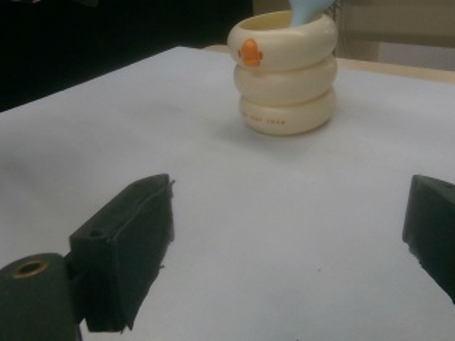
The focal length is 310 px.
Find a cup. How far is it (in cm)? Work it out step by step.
Location: (285, 78)
Endpoints: (235, 73), (334, 73)
Size in the image = 334 - 235 = 99 px
Physical size ≈ 9.4 cm
Depth = focal length · physical size / size in the image = 310 · 9.4 / 99 = 29.4 cm
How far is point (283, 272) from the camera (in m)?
0.187
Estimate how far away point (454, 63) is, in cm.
143.8
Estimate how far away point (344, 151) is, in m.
0.279
